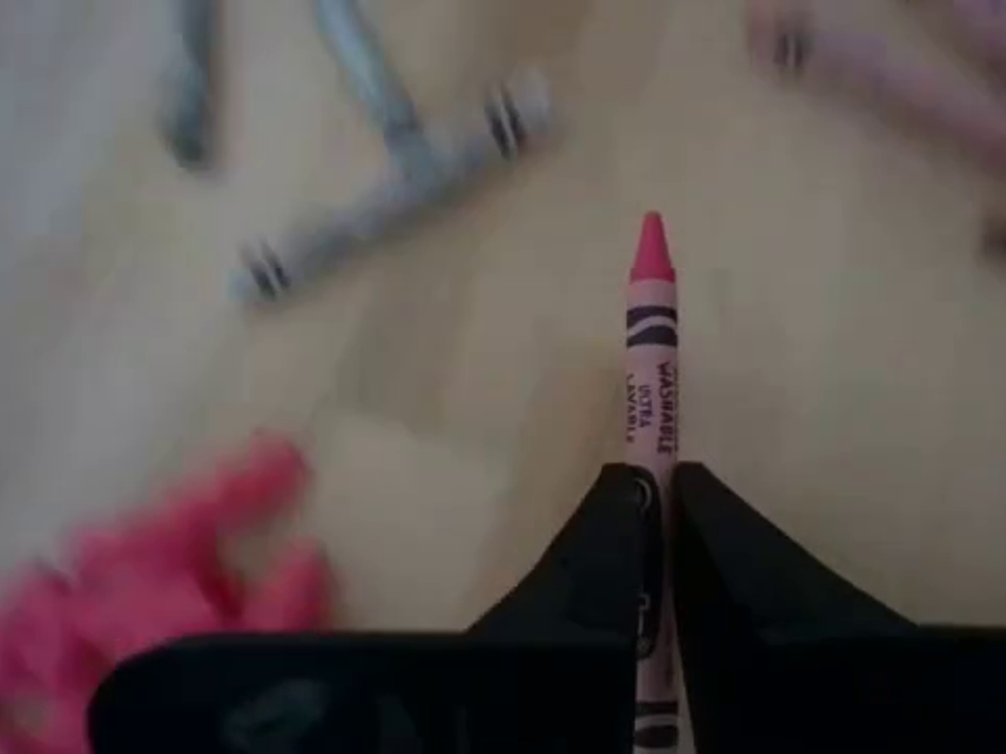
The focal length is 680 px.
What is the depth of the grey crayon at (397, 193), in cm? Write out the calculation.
True span ≈ 8.0 cm
Endpoints: (239, 297), (548, 96)
Span in pixels = √((548 − 239)² + (297 − 96)²) = 369 px
Distance = focal length × true span ÷ span in pixels = 680 × 8.0 ÷ 369 = 14.7 cm
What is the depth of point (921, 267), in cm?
12.3
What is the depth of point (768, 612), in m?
0.062
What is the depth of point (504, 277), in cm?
13.9
